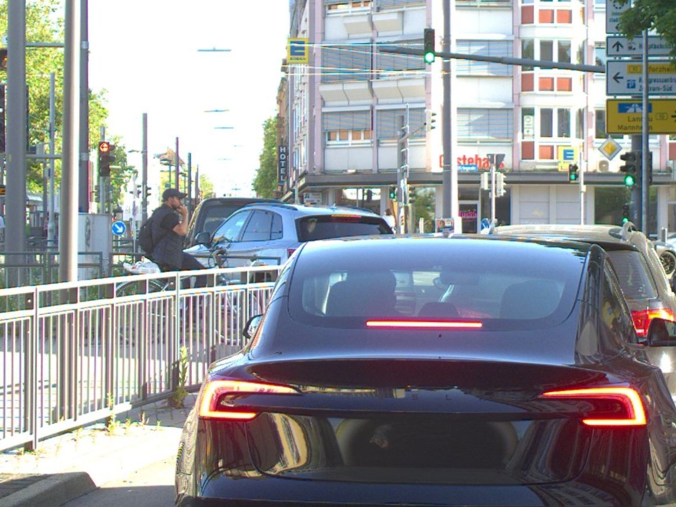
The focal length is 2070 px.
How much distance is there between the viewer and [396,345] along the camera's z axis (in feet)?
22.8

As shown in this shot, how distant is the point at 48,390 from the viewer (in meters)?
11.7

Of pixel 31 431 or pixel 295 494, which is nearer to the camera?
pixel 295 494

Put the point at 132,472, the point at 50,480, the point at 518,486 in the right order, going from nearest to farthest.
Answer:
the point at 518,486 → the point at 50,480 → the point at 132,472

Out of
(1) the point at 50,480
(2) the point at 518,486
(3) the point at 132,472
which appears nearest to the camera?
(2) the point at 518,486

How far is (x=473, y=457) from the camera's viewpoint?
682 centimetres

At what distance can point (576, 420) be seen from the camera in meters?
6.77

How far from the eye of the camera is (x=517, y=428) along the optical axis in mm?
6890

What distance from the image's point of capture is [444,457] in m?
6.83

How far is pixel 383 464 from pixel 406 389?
27cm

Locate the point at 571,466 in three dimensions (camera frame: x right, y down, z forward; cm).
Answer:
(77, 69, 678)

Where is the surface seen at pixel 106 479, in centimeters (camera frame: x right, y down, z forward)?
(-126, 122, 1127)

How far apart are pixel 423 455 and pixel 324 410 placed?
1.20 ft

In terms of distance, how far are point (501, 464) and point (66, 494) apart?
416 cm

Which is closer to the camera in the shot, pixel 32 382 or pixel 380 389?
pixel 380 389

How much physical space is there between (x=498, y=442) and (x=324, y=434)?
604 millimetres

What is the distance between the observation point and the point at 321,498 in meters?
6.87

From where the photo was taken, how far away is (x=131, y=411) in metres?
13.1

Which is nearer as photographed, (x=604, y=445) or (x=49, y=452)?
(x=604, y=445)

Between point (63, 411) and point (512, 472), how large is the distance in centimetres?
561

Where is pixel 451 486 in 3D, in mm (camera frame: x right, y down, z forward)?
(375, 761, 6829)

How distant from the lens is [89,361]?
12431 millimetres

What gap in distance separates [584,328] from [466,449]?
68 cm
